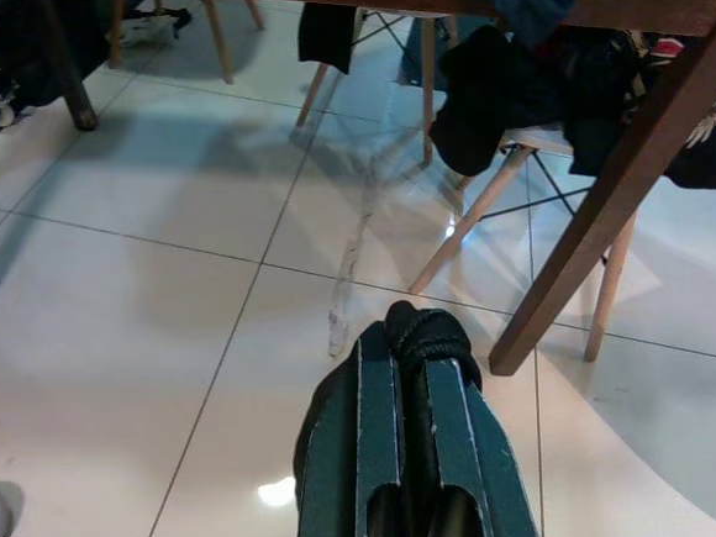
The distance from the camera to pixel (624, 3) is 15.7 in.
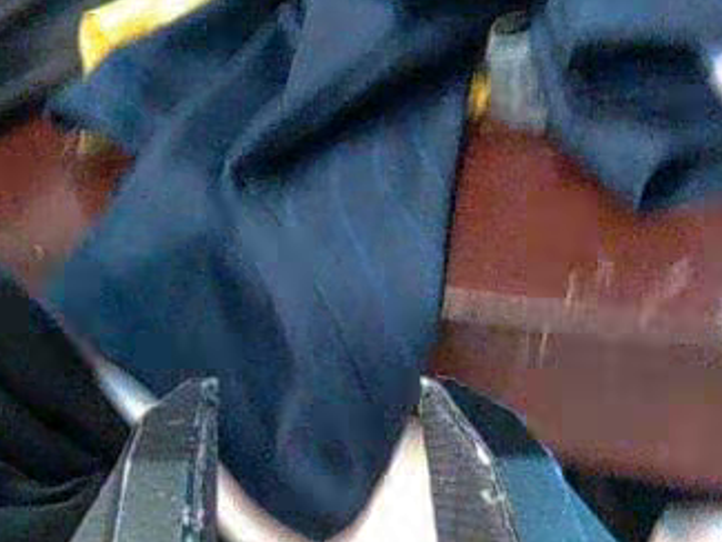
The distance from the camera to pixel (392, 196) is 9.0 in.
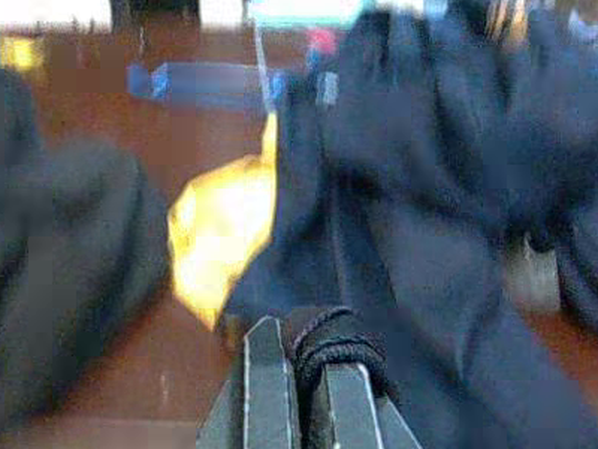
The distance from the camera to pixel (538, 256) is 12.7 in.
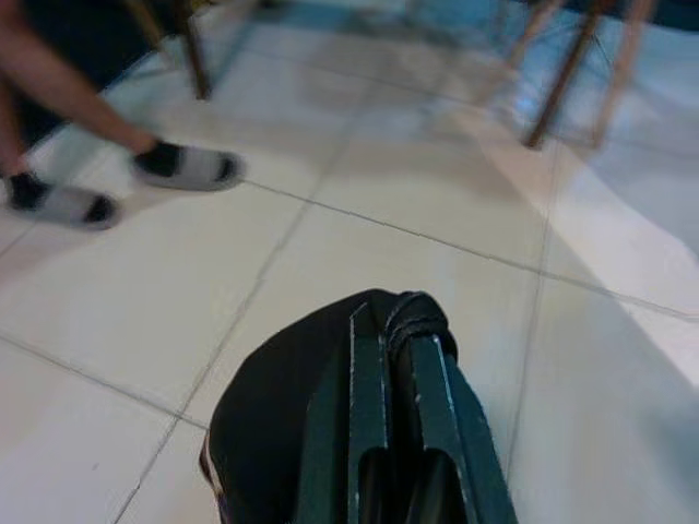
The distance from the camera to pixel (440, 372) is 3.2 in.
